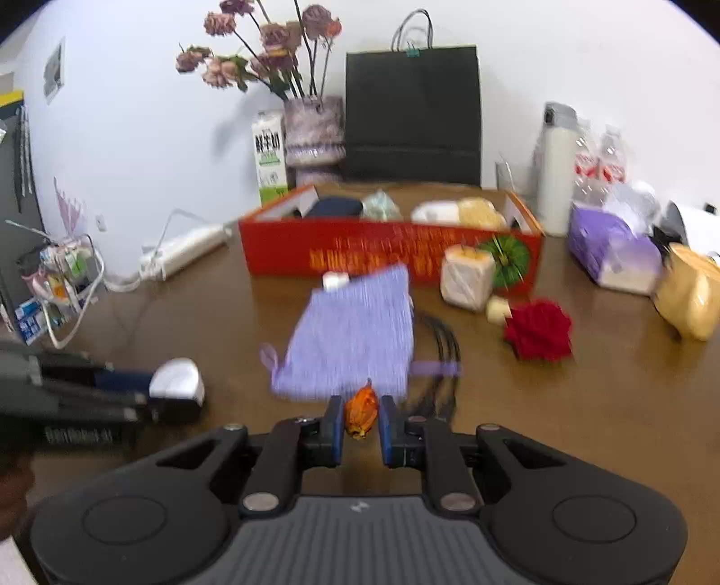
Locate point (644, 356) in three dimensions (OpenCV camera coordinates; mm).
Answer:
(255, 28, 219)

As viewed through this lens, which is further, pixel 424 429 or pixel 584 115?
pixel 584 115

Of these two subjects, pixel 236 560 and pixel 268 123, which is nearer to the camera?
pixel 236 560

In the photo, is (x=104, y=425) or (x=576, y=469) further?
(x=104, y=425)

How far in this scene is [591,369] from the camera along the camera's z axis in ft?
0.709

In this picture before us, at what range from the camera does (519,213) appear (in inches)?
14.36

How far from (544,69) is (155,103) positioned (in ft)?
3.628

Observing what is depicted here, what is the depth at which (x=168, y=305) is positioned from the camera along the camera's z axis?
0.342 metres

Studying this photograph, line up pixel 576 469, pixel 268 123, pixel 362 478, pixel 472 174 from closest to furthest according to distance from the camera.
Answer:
1. pixel 576 469
2. pixel 362 478
3. pixel 472 174
4. pixel 268 123

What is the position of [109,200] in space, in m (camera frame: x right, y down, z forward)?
(-1.102, -0.545, 1.090)

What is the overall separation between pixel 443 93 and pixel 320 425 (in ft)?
1.868

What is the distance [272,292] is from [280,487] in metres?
0.303

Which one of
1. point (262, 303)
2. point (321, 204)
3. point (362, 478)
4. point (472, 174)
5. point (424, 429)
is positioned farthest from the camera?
point (472, 174)

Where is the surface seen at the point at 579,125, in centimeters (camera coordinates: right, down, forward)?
(40.4, -36.7, 43.6)

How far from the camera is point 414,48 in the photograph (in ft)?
1.413

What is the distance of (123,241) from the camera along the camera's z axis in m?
1.186

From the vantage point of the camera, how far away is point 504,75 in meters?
0.466

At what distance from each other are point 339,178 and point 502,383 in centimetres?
56.6

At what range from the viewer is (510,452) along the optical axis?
0.079 meters

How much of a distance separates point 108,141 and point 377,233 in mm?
1365

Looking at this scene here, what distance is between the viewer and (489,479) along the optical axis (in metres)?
0.072

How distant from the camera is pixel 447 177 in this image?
0.531 metres

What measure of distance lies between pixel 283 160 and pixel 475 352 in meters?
0.602
